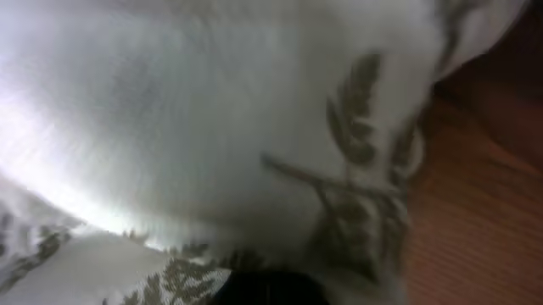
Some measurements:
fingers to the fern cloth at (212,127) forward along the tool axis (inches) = 1.2
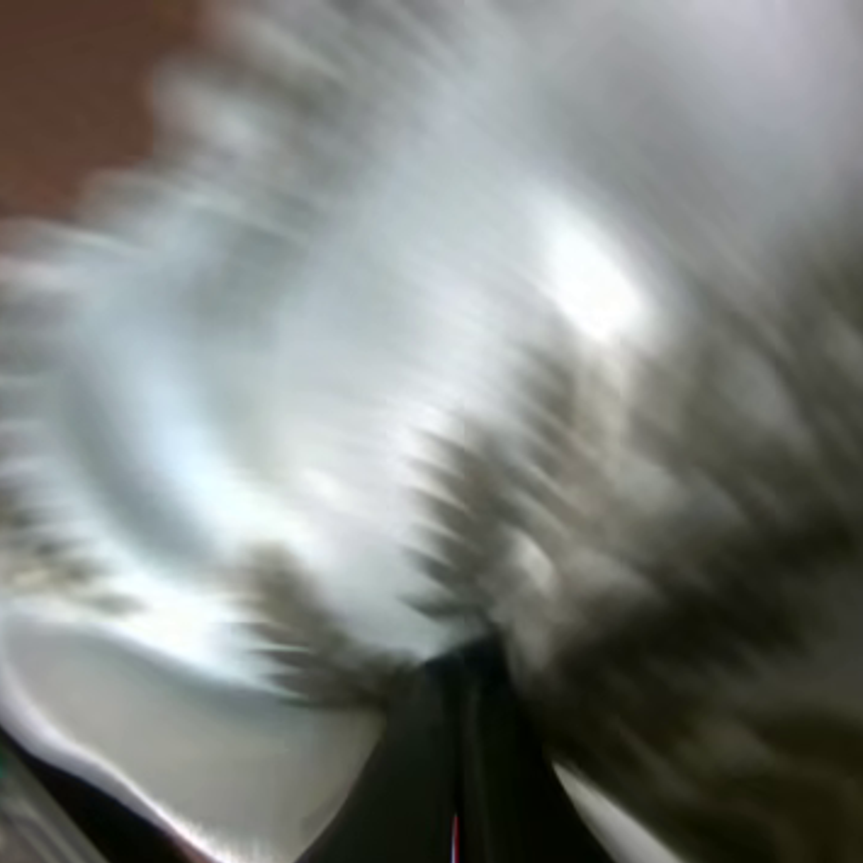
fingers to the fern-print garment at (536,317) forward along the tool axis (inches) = 2.7
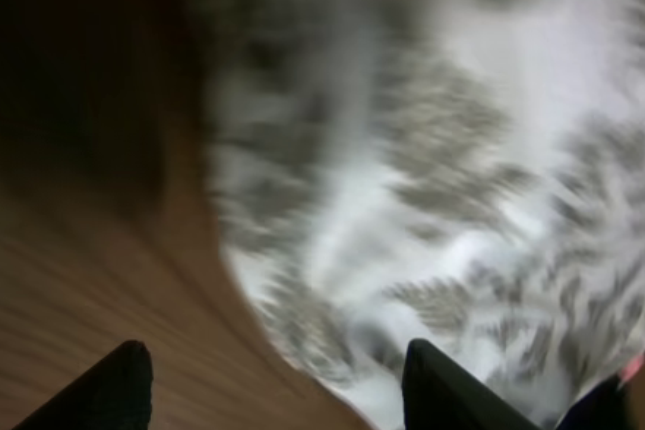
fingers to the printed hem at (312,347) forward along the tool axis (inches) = 1.8
